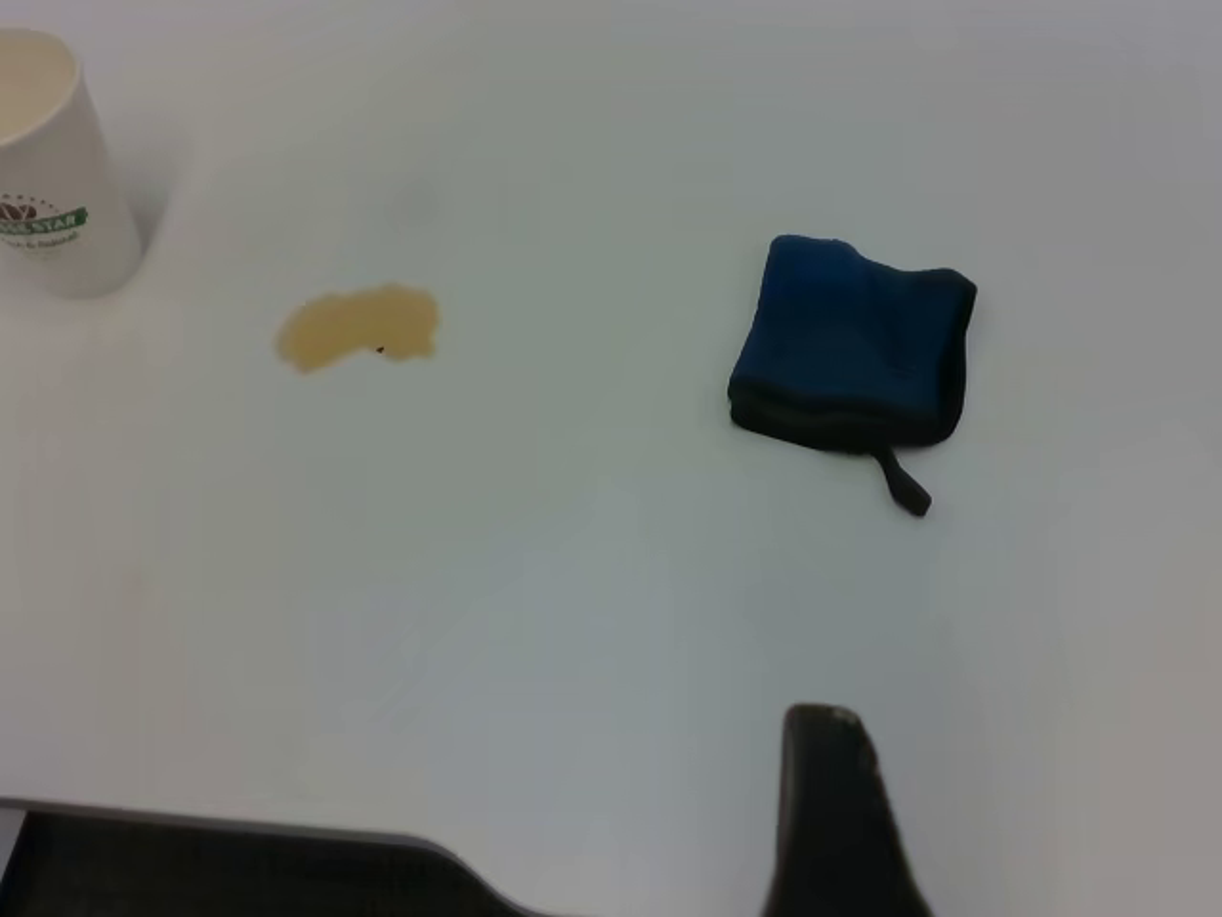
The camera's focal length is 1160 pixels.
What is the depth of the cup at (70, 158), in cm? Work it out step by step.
Real span ≈ 12.9 cm
Endpoints: (70, 52), (70, 297)
Span in the image = 297 - 52 = 245 px
Depth = focal length × real span / span in the image = 1160 × 12.9 / 245 = 61.1 cm
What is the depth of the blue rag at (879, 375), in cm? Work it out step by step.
Real span ≈ 10.3 cm
Endpoints: (750, 336), (963, 401)
Span in the image = √((963 - 750)² + (401 - 336)²) = 223 px
Depth = focal length × real span / span in the image = 1160 × 10.3 / 223 = 53.6 cm
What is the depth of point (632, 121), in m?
0.67
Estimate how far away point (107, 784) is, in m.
0.48
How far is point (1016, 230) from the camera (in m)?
0.61
